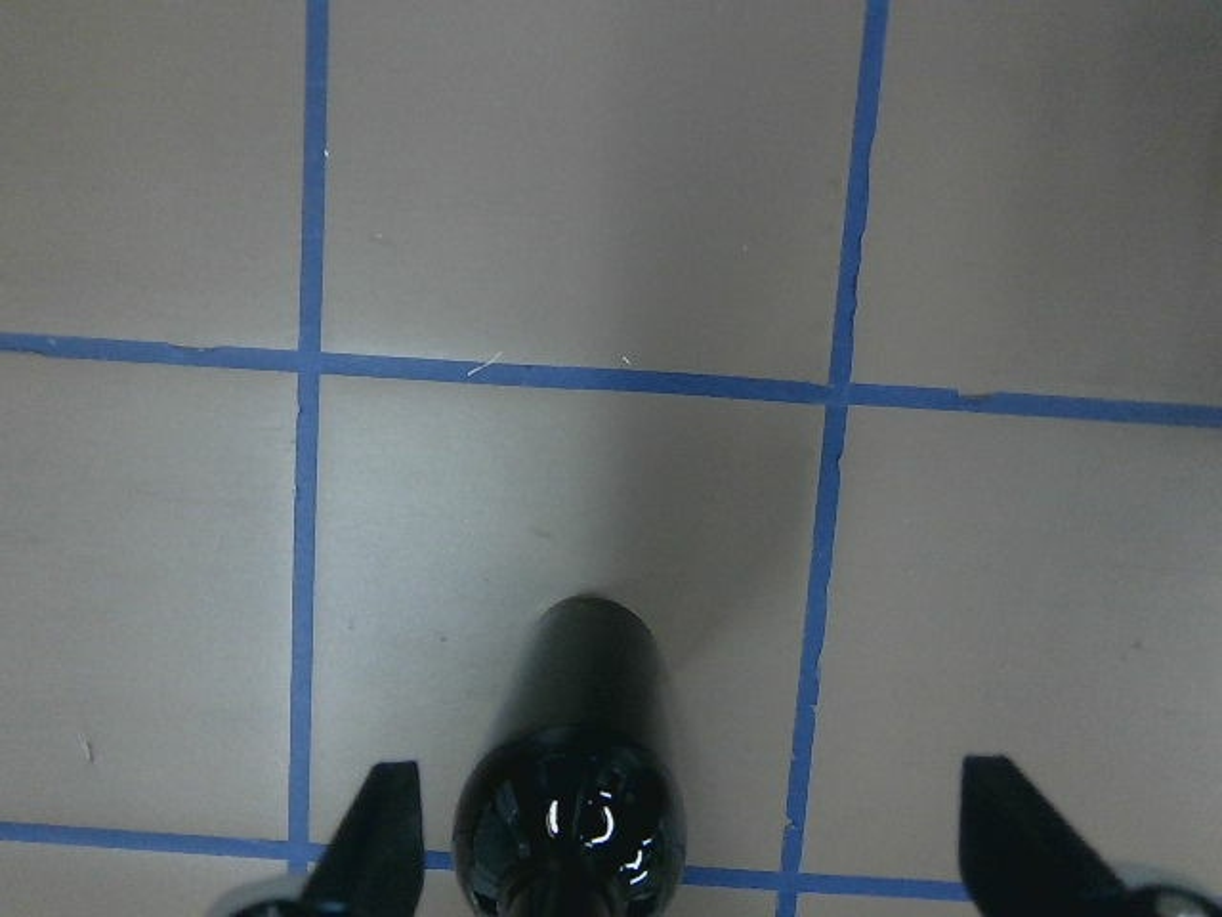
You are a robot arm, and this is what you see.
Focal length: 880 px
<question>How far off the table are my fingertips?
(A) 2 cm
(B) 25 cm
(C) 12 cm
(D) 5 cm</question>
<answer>B</answer>
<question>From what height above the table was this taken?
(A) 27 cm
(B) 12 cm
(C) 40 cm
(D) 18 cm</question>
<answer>C</answer>
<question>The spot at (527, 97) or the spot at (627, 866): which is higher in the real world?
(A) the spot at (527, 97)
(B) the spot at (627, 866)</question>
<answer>B</answer>
